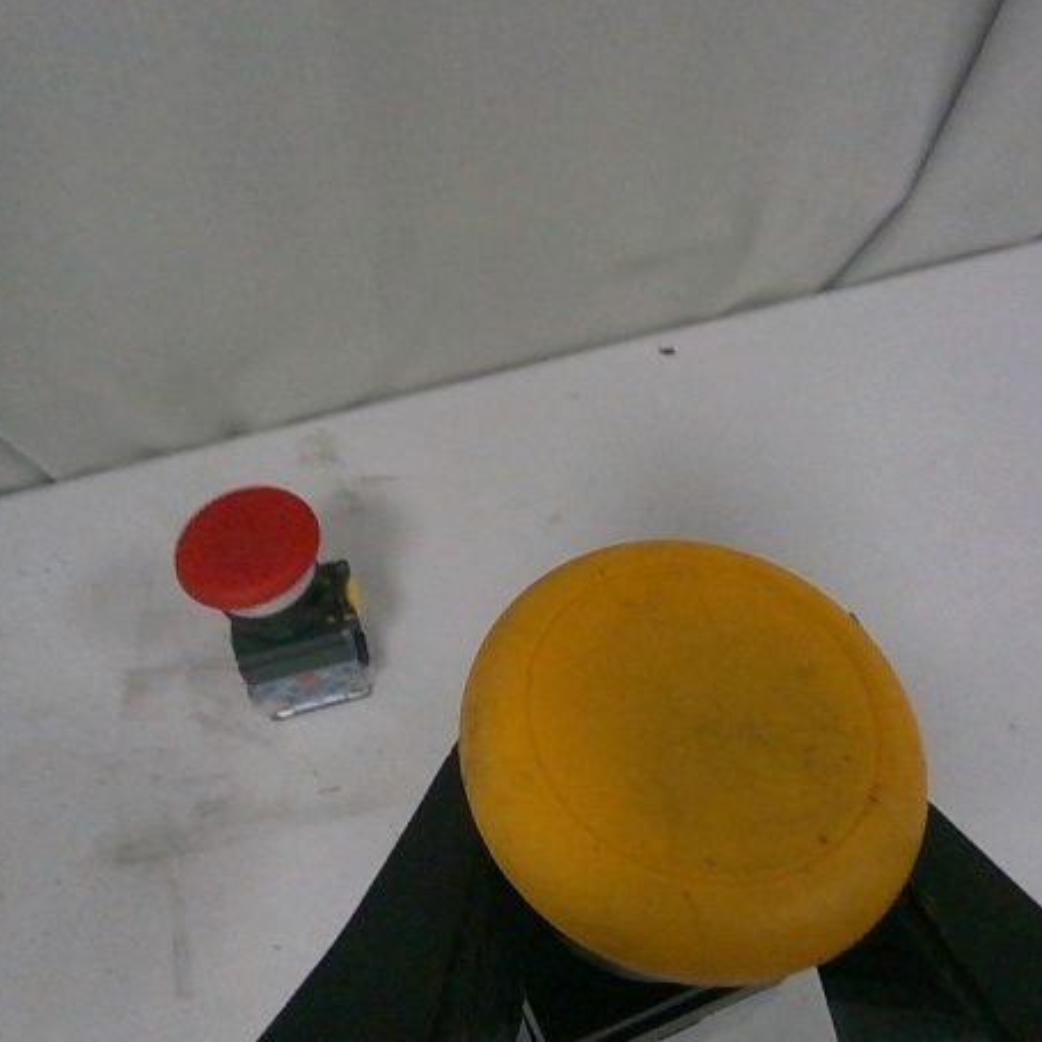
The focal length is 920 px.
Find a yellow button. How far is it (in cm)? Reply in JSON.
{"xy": [695, 756], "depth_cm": 6.7}
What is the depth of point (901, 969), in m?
0.071
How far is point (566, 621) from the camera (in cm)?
7.5
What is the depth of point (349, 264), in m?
0.293
